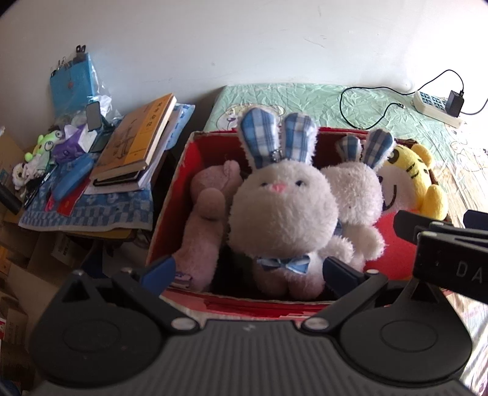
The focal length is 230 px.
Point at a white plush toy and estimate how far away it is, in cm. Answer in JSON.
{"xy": [283, 210], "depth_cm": 13.3}
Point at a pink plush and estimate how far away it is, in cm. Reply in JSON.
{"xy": [214, 186], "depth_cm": 22.8}
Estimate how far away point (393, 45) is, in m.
0.410
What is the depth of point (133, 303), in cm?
6.9
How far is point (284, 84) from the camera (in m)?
0.563
